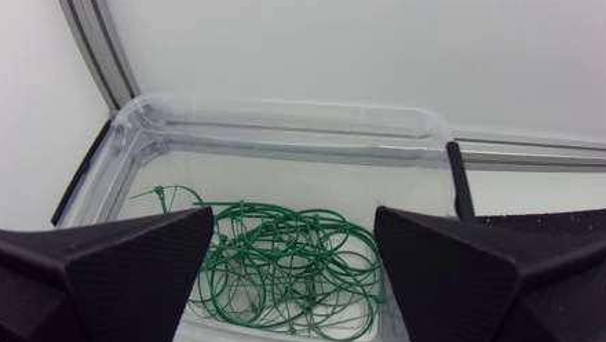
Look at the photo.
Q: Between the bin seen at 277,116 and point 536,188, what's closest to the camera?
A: The bin seen at 277,116 is nearer.
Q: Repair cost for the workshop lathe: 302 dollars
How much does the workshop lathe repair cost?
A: The workshop lathe repair costs 302 dollars.
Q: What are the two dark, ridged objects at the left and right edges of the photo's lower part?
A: Gripper fingers
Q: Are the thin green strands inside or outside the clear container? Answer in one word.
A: Inside
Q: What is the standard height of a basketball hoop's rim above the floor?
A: 10 feet (3.05 metres)
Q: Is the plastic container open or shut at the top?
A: Open at the top
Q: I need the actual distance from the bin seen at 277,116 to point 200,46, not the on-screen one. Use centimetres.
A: Somewhere around 17.9 centimeters.
